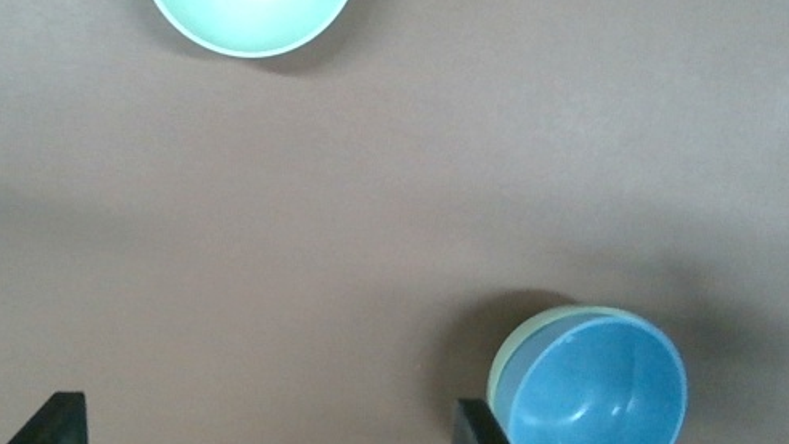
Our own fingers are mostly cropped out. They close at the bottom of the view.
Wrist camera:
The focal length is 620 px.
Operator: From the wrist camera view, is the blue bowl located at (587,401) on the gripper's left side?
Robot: No.
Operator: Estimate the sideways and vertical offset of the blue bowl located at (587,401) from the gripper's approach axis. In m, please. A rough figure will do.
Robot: Shift 0.21 metres right and 0.11 metres down.
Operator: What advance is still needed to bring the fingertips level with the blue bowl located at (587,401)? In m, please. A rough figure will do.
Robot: Around 0.28 metres forward.
